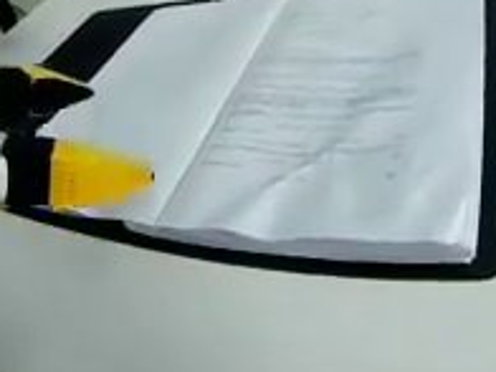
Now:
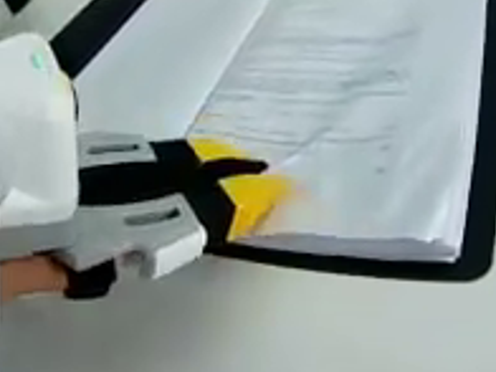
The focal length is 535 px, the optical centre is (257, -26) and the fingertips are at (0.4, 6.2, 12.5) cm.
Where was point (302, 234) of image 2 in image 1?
[318, 238]
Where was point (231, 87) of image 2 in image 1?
[241, 102]
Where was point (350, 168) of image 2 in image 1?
[362, 176]
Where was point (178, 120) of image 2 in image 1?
[189, 134]
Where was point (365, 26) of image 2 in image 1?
[368, 47]
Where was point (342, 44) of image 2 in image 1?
[347, 63]
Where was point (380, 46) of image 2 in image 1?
[384, 65]
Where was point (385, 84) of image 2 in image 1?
[392, 100]
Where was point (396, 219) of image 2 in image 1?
[410, 222]
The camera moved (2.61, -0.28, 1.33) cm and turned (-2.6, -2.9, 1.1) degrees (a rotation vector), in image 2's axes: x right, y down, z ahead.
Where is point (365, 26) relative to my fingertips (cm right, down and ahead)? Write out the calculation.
Same point in image 1: (368, 47)
Lens distortion: small
Corrected for the turn = (368, 47) rotated by (2.6, 2.9, -1.1) degrees = (397, 21)
Parallax in x = 397 - 365 = 32 px
Pixels from centre = 397 - 257 = 140 px
Depth = (focal length * move right - pixels from centre * move ahead) / parallax = (535 * 2.61 - 140 * 1.33) / 32 = (1396.35 - 186.2) / 32 = 1210.15 / 32 = 37.8 cm
Right of the camera ≈ 7.8 cm
Down from the camera ≈ 3.8 cm
Offset = (right, down, depth) - fingertips = (7.8, 3.8, 37.8) - (0.4, 6.2, 12.5) = (7.4, -2.4, 25.3) cm
Between the fingers? no
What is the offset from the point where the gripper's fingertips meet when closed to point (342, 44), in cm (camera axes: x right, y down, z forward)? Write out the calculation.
Same point in image 1: (347, 63)
Lens distortion: small
Corrected for the turn = (347, 63) rotated by (2.6, 2.9, -1.1) degrees = (376, 37)
Parallax in x = 376 - 342 = 34 px
Pixels from centre = 376 - 257 = 119 px
Depth = (focal length * move right - pixels from centre * move ahead) / parallax = (535 * 2.61 - 119 * 1.33) / 34 = (1396.35 - 158.27) / 34 = 1238.08 / 34 = 36.4 cm
Right of the camera ≈ 5.9 cm
Down from the camera ≈ 4.9 cm
Offset = (right, down, depth) - fingertips = (5.9, 4.9, 36.4) - (0.4, 6.2, 12.5) = (5.5, -1.3, 23.9) cm
Between the fingers? no
